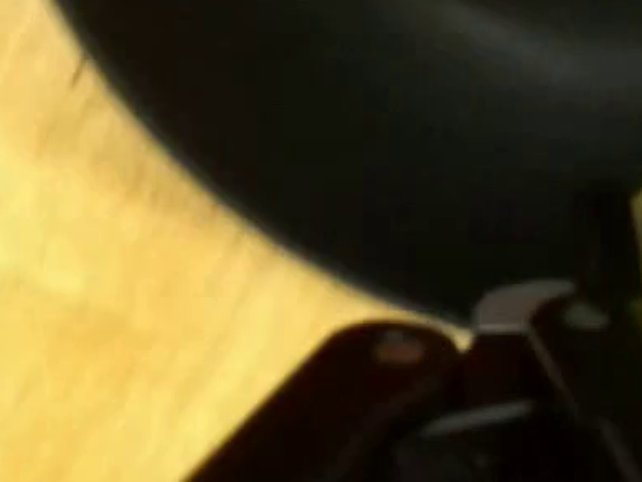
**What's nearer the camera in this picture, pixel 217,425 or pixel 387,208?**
Pixel 387,208.

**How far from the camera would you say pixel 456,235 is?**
19.4 centimeters.

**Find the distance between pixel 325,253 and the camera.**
18.1 centimeters.

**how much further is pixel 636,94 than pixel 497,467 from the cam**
9.5 centimeters.

